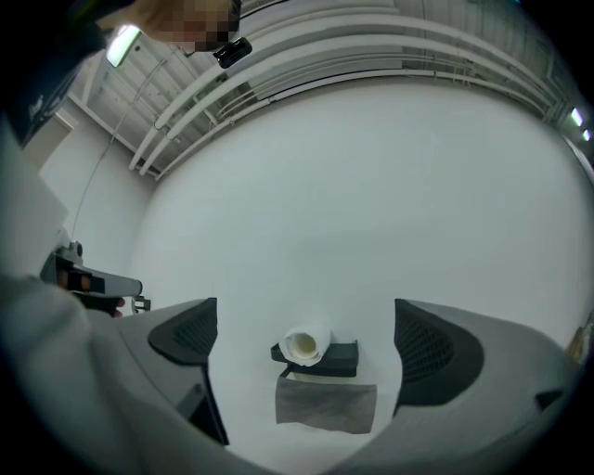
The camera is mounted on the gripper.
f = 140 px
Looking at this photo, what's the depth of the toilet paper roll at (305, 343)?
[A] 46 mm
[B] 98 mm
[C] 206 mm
C
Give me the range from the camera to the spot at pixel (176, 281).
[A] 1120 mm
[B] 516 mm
B
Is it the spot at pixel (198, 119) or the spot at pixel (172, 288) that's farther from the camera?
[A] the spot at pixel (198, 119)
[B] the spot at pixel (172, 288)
A
